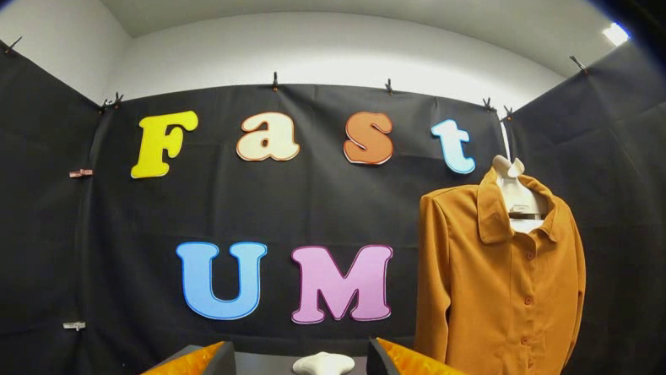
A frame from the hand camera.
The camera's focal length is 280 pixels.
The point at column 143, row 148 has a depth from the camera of 97.7 cm.
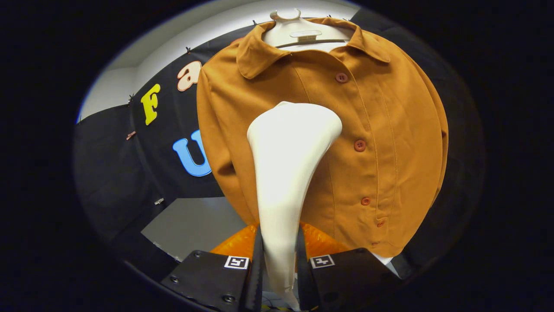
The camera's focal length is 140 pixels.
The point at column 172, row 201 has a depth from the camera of 99.5 cm.
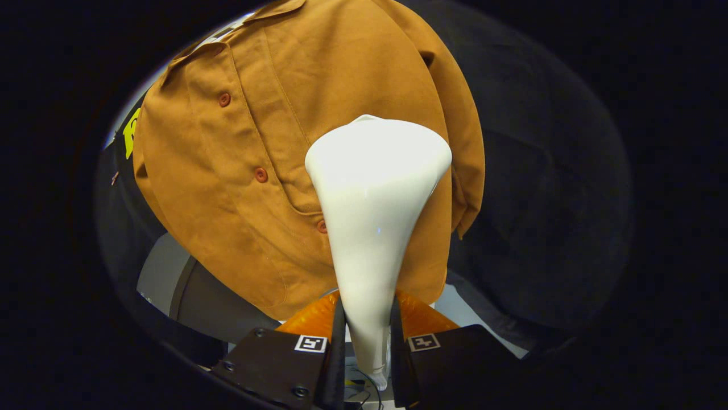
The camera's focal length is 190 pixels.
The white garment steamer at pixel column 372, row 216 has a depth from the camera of 11.3 cm.
